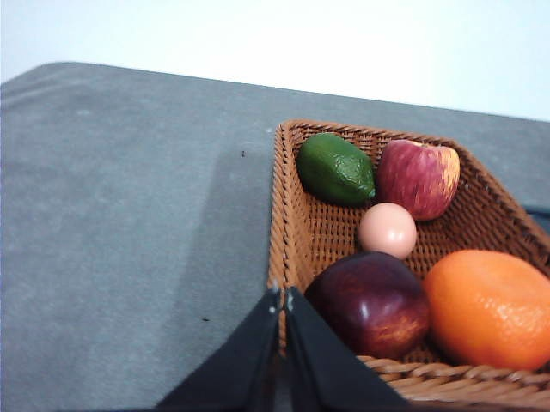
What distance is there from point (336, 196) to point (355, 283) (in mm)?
161

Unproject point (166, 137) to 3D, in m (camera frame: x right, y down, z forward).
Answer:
(-0.146, -0.082, 0.476)

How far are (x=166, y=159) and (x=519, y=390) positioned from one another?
1.227 feet

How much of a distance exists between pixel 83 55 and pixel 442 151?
24.66 inches

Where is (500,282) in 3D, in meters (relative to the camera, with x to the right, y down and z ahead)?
(0.118, 0.043, 0.217)

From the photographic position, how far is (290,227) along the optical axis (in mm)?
244

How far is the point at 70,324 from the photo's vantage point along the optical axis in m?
0.240

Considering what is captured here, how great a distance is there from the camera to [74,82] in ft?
1.942

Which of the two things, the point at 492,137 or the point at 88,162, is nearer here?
the point at 88,162

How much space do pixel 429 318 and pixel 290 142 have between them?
8.26 inches

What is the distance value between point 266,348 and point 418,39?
694 millimetres

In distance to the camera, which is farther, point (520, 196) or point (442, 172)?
point (520, 196)

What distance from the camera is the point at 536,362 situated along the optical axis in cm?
20.4

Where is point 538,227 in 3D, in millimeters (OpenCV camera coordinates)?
(186, 17, 290)

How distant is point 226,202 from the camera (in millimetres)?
375

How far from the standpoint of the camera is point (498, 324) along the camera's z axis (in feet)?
0.665

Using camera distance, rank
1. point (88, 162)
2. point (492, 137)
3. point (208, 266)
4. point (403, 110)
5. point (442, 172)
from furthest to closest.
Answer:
point (403, 110)
point (492, 137)
point (88, 162)
point (442, 172)
point (208, 266)

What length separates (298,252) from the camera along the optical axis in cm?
25.6

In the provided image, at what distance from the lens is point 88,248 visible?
11.73 inches

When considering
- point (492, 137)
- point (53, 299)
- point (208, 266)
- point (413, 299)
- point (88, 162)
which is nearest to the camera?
point (413, 299)

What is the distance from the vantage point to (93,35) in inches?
25.87

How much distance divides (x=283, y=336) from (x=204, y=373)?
0.154 ft

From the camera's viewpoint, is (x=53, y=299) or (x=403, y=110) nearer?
(x=53, y=299)
